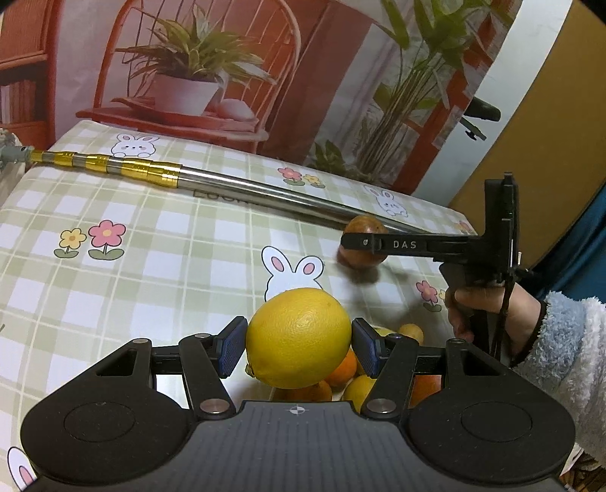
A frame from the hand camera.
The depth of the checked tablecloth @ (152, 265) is 9 inches.
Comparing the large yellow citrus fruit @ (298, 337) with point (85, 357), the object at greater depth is point (85, 357).
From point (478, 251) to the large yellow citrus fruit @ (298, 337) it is 7 inches.
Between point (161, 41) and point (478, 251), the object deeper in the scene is point (161, 41).
